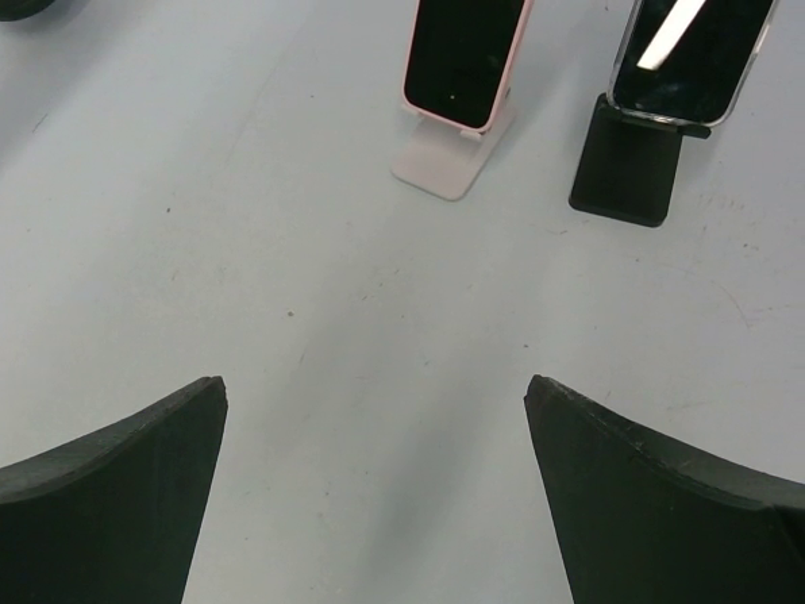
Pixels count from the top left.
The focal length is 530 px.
If I poke the phone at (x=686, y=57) on its left side, will it slide toward the centre of the photo?
[a] no
[b] yes
-> [a]
Turned upside down, would this picture show the phone on the gripper's left?
[a] yes
[b] no
-> [a]
